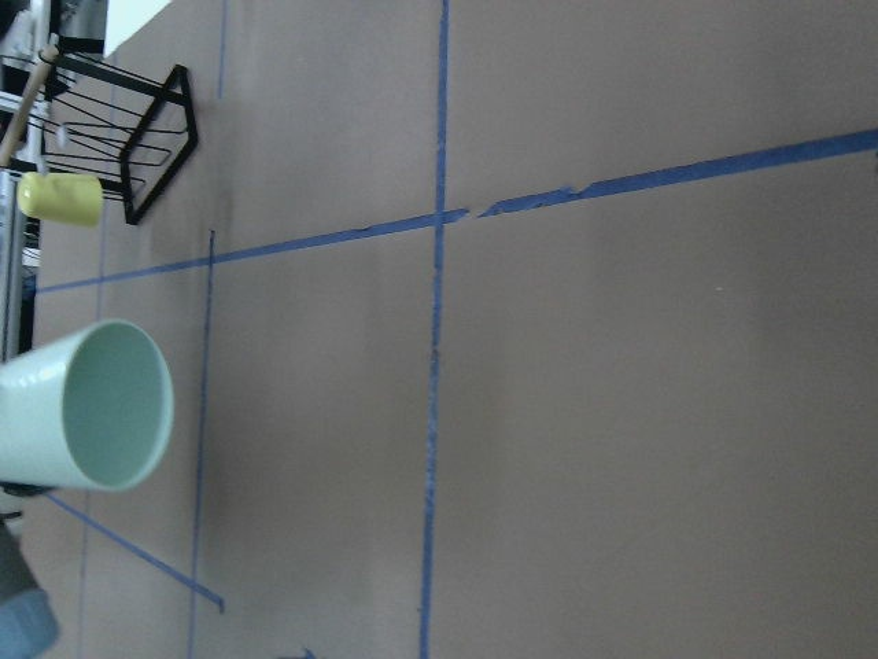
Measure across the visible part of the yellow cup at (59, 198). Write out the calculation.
Actual size ~ 6.3 cm
Edges: (57, 219), (63, 173)
Size in the image = sqrt((63 - 57)**2 + (219 - 173)**2) = 46 px
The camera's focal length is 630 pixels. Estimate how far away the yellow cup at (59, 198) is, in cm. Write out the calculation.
Distance from the camera = focal length * actual size / size in the image = 630 * 6.3 / 46 = 86.3 cm
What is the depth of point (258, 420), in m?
0.695
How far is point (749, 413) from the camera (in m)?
0.343
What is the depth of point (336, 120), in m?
0.626
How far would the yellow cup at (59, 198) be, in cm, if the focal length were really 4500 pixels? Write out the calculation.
Distance from the camera = focal length * actual size / size in the image = 4500 * 6.3 / 46 = 616.3 cm
